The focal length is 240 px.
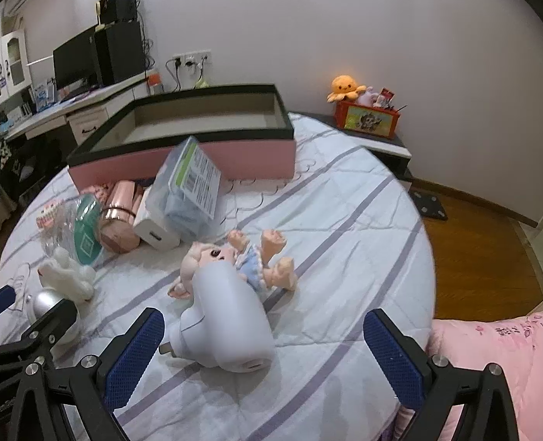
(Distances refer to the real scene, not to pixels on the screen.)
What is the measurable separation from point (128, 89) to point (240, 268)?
1.362 meters

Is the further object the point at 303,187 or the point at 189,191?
the point at 303,187

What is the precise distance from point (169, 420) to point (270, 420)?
0.061m

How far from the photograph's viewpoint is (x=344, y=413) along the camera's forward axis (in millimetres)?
100

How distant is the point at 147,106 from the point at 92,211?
0.320 metres

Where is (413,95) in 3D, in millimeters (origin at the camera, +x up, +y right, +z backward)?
(791, 871, -1126)

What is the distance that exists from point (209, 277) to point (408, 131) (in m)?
1.626

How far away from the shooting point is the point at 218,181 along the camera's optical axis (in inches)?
8.78

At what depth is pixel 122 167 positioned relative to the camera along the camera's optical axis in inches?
9.21

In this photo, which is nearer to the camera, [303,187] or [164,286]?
[164,286]

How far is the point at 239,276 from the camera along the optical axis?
0.413 ft

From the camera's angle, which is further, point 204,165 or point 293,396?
point 204,165

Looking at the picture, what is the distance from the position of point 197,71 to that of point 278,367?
152.9 centimetres

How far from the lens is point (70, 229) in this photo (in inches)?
5.92

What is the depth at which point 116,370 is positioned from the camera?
0.055 meters

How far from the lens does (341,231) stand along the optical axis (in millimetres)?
207

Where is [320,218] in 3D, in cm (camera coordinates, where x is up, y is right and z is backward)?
(0.2, 4.6, -21.8)

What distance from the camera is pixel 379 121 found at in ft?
3.635

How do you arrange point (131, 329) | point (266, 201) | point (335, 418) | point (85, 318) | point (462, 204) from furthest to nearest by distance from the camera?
point (462, 204)
point (266, 201)
point (85, 318)
point (335, 418)
point (131, 329)

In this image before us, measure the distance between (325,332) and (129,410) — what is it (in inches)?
5.50

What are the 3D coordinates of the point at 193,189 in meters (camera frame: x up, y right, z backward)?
(0.025, -0.061, -0.180)

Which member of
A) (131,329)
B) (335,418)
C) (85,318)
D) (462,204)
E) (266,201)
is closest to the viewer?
(131,329)

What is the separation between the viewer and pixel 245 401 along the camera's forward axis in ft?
0.352
